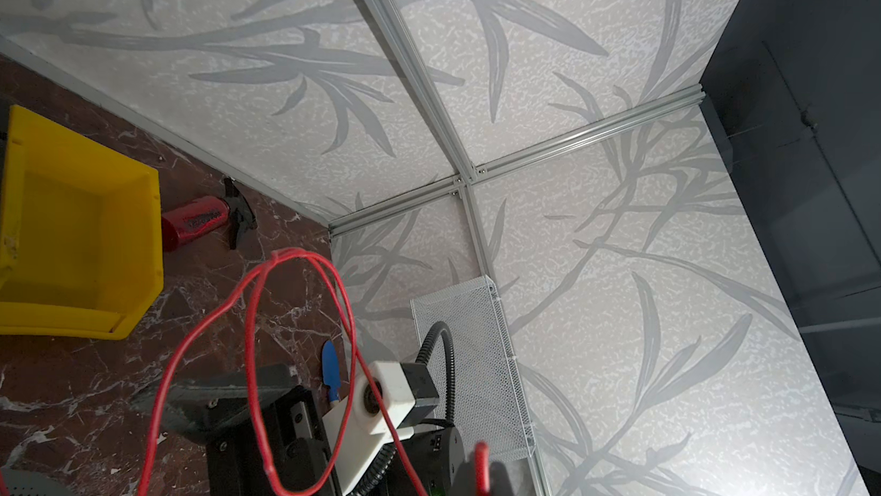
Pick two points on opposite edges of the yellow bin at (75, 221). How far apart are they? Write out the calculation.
Actual size ≈ 18.2 cm
Edge pixels: (57, 335), (98, 144)
Size in pixels = sqrt((98 - 57)^2 + (335 - 144)^2) = 195 px
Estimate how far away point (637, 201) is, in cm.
83.7
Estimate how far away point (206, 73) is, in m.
0.509
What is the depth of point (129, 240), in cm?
40.9
